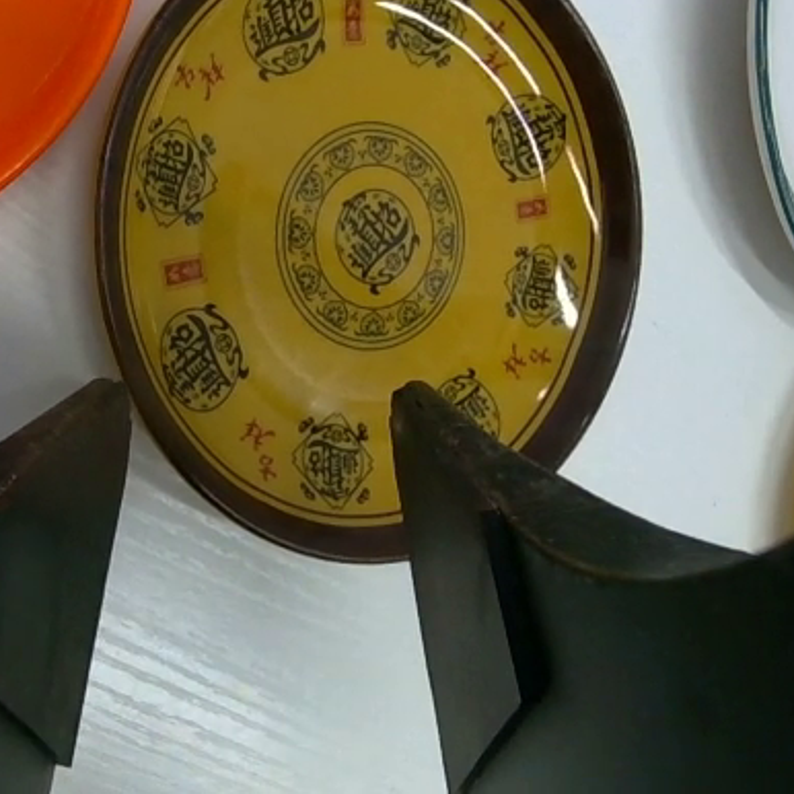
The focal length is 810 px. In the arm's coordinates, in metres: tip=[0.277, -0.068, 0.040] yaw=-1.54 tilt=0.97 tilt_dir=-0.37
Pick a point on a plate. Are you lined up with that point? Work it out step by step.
Plate: pixel (371, 177)
Spot straight below the gripper: (206, 386)
Error right in the picture: about 0.042 m
Error up in the picture: about 0.047 m
Picture right, in the arm's axes = (cos(yaw), sin(yaw)) = (cos(-1.54), sin(-1.54)) = (0.031, -1.000)
Picture up, in the arm's axes = (-sin(yaw), cos(yaw)) = (1.000, 0.031)
Move = error right * picture right + error up * picture up = 0.042 * (0.031, -1.000) + 0.047 * (1.000, 0.031) = (0.048, -0.041) m
Target = tip + move = (0.277, -0.068) + (0.048, -0.041) = (0.325, -0.109) m
Distance to move = sqrt(0.048^2 + (-0.041)^2) = 0.063 m
Lined up (within 0.02 m)? 0.063 >= 0.02, so no
